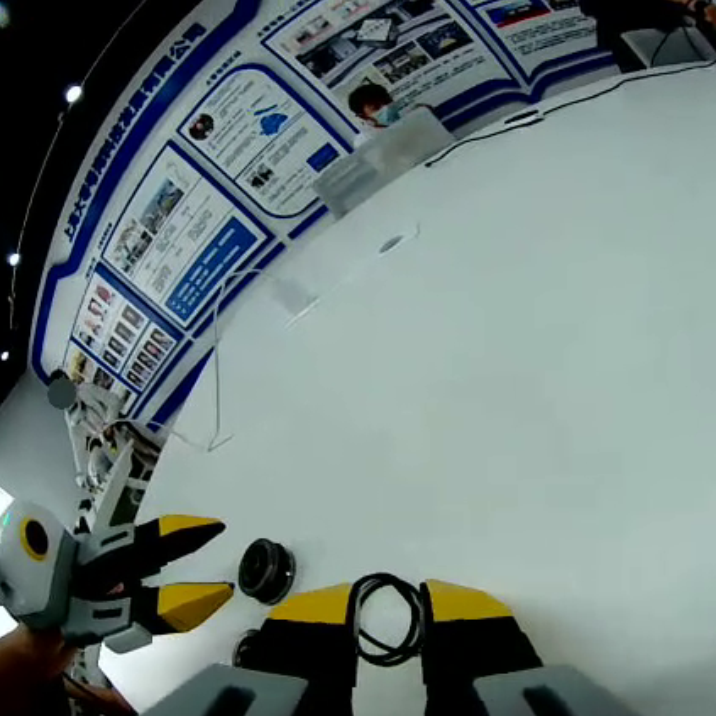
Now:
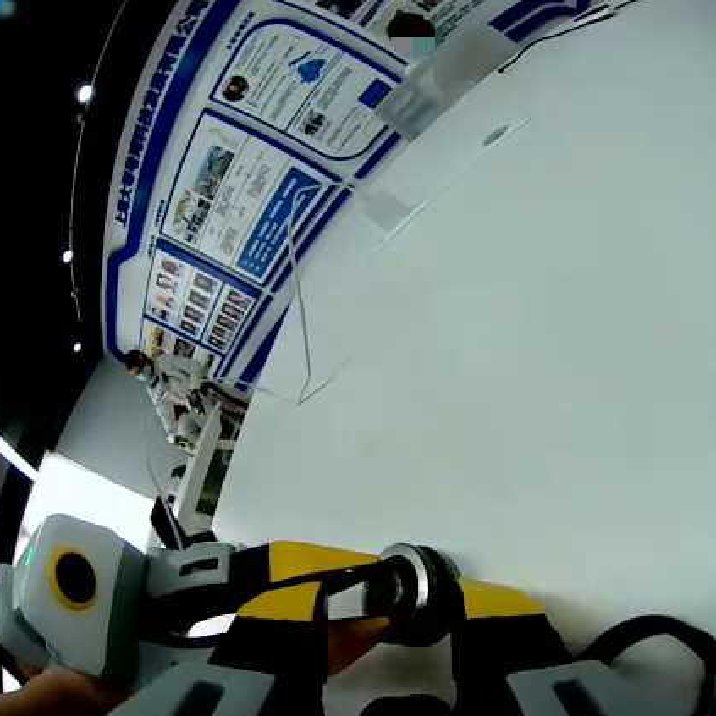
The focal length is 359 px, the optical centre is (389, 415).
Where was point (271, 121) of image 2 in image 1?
[224, 167]
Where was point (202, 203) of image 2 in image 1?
[144, 236]
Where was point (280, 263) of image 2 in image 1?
[205, 310]
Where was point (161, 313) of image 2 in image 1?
[87, 339]
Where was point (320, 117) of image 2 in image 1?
[269, 172]
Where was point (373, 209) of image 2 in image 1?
[281, 292]
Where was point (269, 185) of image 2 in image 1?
[209, 231]
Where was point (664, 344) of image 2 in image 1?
[414, 429]
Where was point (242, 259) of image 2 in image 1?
[171, 300]
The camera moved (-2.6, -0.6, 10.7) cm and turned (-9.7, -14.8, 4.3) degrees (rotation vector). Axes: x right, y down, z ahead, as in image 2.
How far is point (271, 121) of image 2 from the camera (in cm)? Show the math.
Match in image 1: (224, 167)
Lens distortion: too large to triangulate
Depth ≈ 151.3 cm
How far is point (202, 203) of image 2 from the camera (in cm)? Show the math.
Match in image 1: (144, 236)
Lens distortion: too large to triangulate
Depth ≈ 199.8 cm
